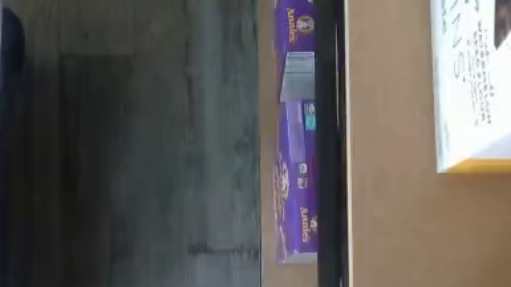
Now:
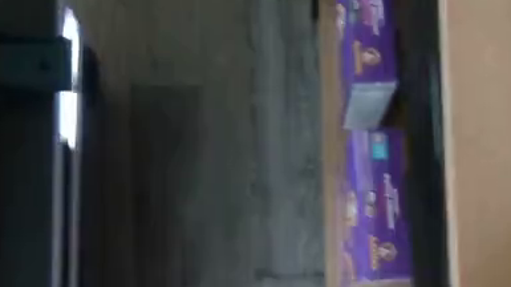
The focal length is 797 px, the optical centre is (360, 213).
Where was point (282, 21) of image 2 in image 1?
out of view
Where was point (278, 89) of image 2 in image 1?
[214, 60]
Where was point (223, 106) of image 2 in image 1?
[157, 76]
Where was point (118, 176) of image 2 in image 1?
[46, 145]
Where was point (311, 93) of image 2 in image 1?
[249, 64]
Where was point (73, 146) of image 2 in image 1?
out of view
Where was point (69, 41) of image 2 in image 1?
out of view
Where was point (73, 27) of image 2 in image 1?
out of view
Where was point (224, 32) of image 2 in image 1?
out of view
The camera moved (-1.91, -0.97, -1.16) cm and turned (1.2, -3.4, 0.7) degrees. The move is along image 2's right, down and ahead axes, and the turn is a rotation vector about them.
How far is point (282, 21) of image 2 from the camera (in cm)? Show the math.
Same point in image 1: out of view, so can't triangulate
Estimated depth ≈ 104.1 cm
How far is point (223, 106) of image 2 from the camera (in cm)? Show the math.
Same point in image 1: (157, 76)
Lens distortion: small
With the camera's turn undone = (157, 76) rotated by (-1.2, 3.4, -0.7) degrees = (206, 97)
Shift in x = 206 − 223 = -17 px
Pixels from centre = 206 − 360 = -154 px
Depth = (focal length × move right − pixels from centre × move ahead) / shift = (797 × (-1.91) − (-154) × (-1.16)) / (-17) = (-1522.27 − 178.64) / (-17) = -1700.91 / (-17) = 100.1 cm
